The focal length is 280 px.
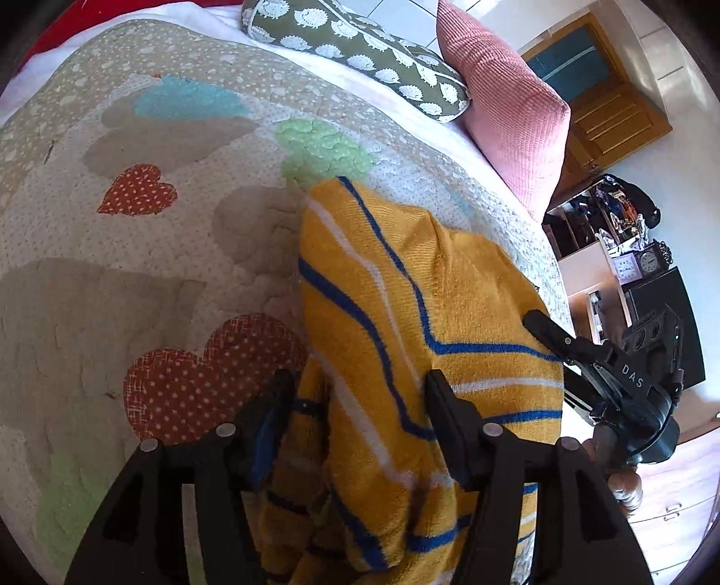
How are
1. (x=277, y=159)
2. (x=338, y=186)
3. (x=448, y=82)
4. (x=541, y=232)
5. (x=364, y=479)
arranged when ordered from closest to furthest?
(x=364, y=479) → (x=338, y=186) → (x=277, y=159) → (x=448, y=82) → (x=541, y=232)

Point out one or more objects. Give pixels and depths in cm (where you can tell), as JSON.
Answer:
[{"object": "clock", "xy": [648, 261]}, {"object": "pink pillow", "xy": [504, 108], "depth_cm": 29.3}, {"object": "small yellow sweater", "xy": [405, 324], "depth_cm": 11.9}, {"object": "heart-patterned quilt", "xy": [135, 252], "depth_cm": 10.3}, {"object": "green patterned bolster", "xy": [360, 59]}]

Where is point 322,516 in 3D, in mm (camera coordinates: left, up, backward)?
(15, -92, -93)

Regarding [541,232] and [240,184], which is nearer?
[240,184]

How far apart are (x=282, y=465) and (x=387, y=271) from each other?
9.5 centimetres

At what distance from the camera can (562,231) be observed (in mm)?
1659

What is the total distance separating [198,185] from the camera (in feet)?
0.441

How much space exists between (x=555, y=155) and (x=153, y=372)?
544 millimetres

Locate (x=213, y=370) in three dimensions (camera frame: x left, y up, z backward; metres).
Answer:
(0.066, -0.031, -0.112)

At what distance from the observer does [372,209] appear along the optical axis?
144 mm

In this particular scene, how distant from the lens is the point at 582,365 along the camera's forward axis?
0.491ft

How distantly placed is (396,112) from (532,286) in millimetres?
291

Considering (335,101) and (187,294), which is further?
(335,101)

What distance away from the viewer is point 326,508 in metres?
0.094

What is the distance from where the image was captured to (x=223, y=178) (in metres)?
0.146

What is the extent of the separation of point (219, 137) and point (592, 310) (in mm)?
1732

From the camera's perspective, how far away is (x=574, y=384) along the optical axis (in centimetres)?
18.8

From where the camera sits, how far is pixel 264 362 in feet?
0.420
